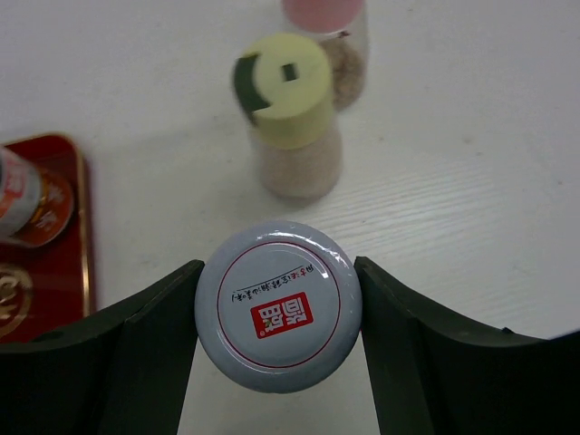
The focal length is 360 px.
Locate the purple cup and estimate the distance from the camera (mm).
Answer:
This photo doesn't show any purple cup.
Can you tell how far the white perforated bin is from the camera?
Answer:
I can't find the white perforated bin in this picture.
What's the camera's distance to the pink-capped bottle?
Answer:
It's 196 mm away.
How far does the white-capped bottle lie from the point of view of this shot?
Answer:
The white-capped bottle sits about 119 mm away.
